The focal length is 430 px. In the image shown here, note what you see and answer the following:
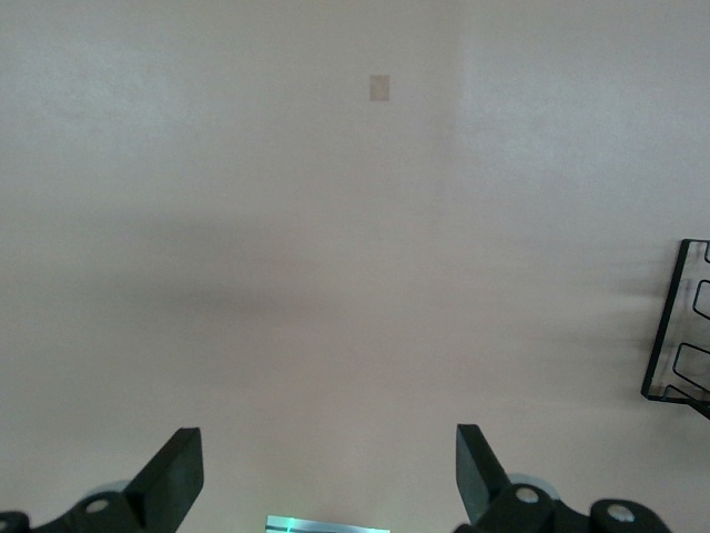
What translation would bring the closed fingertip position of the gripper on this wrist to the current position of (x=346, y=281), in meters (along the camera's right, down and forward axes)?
(-0.006, -0.049, 0.414)

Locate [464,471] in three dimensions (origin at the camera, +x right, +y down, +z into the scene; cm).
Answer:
(3.4, 6.4, 13.8)

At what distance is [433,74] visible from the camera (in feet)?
1.68

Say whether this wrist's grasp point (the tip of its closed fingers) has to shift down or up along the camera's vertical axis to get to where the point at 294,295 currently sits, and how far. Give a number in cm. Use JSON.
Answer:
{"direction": "up", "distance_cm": 2.9}

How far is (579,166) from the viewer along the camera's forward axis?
1.745ft

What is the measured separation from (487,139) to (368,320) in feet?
0.91

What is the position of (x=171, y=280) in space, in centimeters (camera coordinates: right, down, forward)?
(-25.6, 1.2, 58.7)

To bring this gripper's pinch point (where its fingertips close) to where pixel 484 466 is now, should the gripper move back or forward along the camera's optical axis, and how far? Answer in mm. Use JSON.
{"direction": "back", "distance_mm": 45}

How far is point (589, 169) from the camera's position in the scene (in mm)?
533

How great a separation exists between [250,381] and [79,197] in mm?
338

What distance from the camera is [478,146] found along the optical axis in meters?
0.53

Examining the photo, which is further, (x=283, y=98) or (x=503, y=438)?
(x=503, y=438)

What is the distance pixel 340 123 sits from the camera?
530 mm

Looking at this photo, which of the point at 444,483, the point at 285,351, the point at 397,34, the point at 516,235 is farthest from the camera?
the point at 444,483

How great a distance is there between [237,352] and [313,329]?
0.12m

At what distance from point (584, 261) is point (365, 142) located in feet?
1.06

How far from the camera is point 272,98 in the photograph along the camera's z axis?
52.6 cm

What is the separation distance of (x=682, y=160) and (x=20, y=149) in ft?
2.75

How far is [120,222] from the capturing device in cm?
57.0

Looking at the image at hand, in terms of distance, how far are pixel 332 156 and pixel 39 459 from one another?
0.65m

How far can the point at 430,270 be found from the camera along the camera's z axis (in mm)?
570

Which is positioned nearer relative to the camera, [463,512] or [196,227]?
[196,227]

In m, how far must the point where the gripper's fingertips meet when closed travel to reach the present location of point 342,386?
0.46

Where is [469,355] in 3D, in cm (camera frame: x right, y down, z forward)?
(15.5, 11.7, 59.7)

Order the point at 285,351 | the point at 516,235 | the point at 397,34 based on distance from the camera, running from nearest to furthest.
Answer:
the point at 397,34, the point at 516,235, the point at 285,351

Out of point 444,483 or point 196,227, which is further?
point 444,483

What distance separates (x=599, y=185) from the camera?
1.762ft
